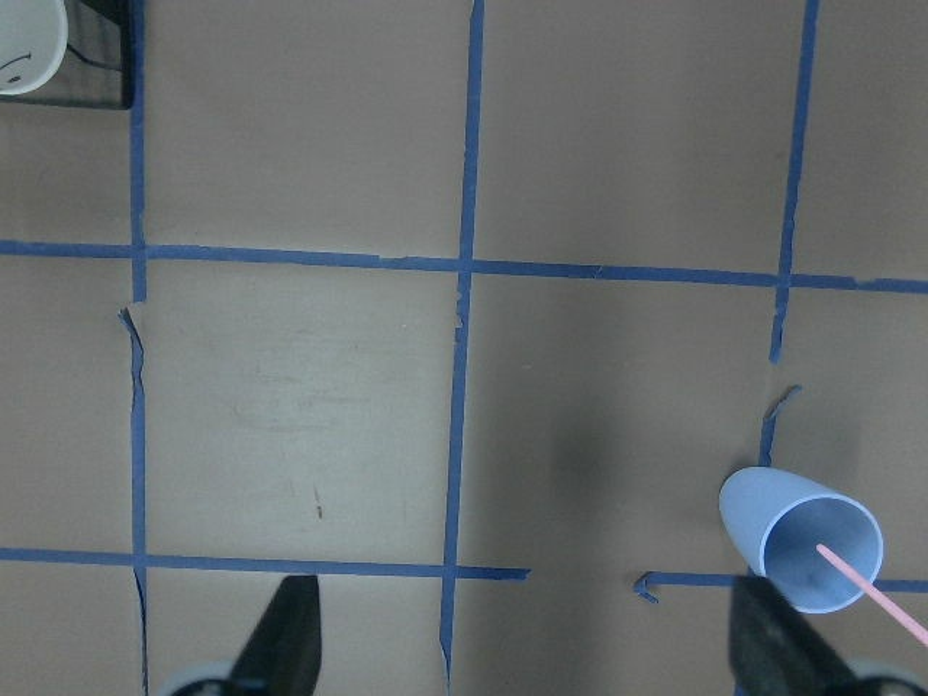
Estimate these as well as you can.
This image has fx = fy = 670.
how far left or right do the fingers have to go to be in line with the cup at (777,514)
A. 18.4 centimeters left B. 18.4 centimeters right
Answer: B.
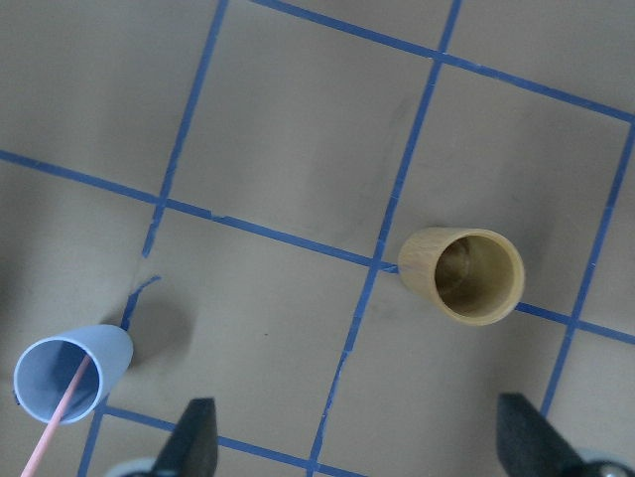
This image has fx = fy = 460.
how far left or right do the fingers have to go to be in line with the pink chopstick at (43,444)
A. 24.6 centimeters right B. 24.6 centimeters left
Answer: B.
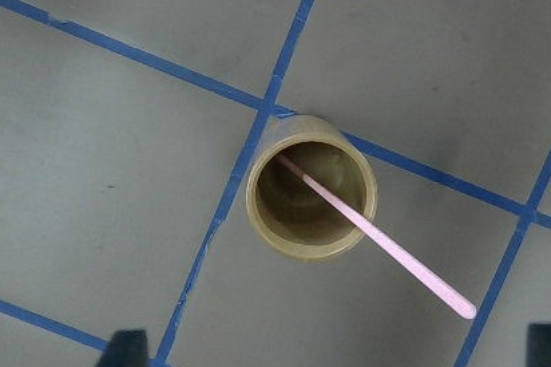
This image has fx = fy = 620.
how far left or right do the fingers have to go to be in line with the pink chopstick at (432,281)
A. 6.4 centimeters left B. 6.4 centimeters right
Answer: B.
